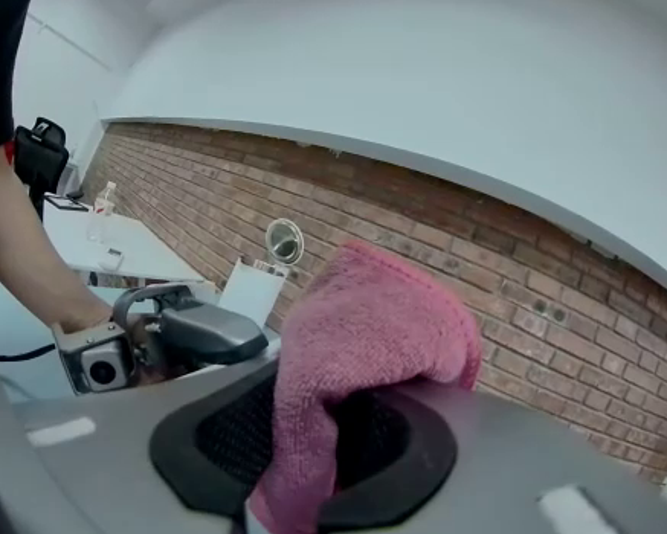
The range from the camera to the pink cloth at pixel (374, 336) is 7.9 cm.
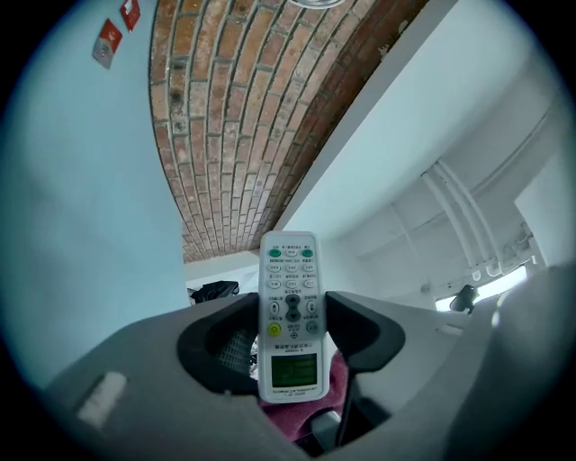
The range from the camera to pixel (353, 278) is 228.4 cm.
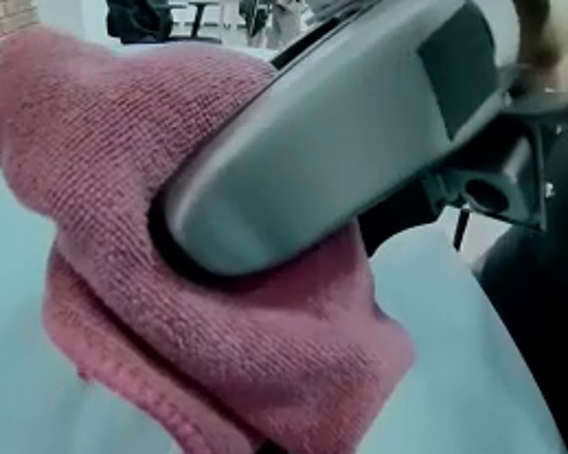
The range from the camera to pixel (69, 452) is 7.9 cm.
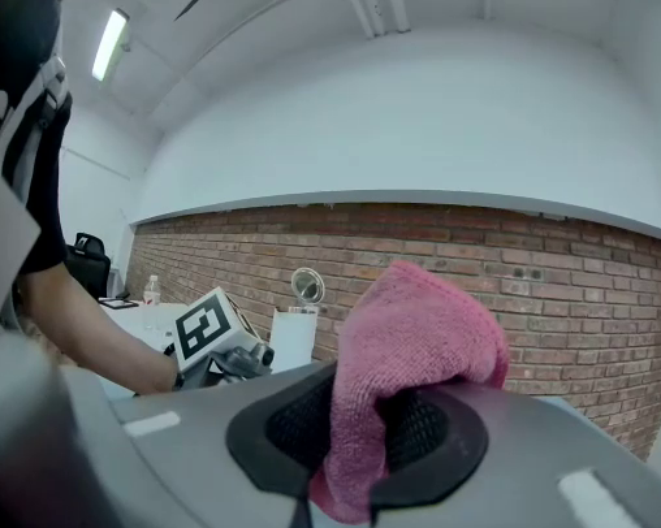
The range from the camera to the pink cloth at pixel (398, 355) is 7.2 cm.
